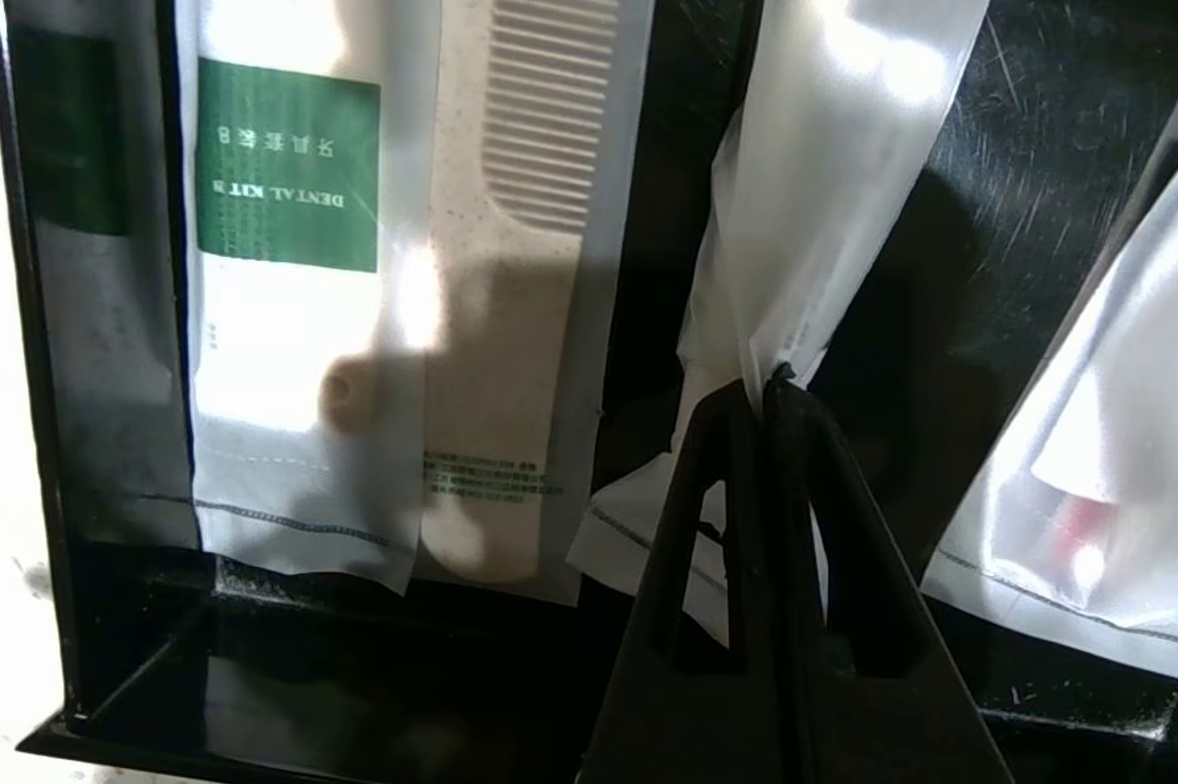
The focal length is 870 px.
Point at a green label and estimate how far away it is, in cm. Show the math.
Position in the image: (289, 126)
Edges: (284, 261), (291, 72)
Size in the image = √((291 - 284)² + (261 - 72)²) = 189 px
True size ≈ 2.7 cm
Depth = focal length · true size / size in the image = 870 · 2.7 / 189 = 12.4 cm
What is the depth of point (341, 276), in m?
0.135
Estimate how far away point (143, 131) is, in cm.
12.8
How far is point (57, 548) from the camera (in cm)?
12.5
